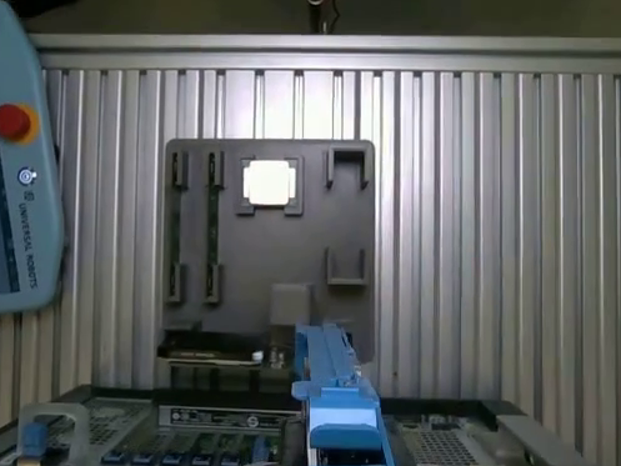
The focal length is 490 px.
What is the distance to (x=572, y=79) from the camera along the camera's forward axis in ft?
1.636

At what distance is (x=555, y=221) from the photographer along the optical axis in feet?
1.600

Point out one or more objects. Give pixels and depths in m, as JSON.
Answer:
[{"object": "slatted table", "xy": [526, 214], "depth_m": 0.487}]

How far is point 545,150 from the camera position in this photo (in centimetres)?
49.2

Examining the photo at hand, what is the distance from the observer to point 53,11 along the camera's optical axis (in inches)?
53.22

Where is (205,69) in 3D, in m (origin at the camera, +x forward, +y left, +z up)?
(0.497, 0.106, 0.165)

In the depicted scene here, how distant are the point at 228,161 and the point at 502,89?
283 mm

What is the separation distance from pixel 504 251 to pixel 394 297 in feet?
0.383

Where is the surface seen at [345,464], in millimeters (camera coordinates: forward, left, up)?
(105, -8, -50)

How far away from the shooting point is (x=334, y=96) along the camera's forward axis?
497 mm

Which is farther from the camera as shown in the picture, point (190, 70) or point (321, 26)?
point (321, 26)

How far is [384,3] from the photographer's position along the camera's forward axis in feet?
4.372

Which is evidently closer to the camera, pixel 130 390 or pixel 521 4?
pixel 130 390

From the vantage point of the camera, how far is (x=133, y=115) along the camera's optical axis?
1.617 feet

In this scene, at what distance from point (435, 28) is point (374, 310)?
3.571 feet

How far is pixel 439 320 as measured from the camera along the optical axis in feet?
1.578

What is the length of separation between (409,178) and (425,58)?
123mm

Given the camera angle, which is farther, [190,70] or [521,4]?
[521,4]
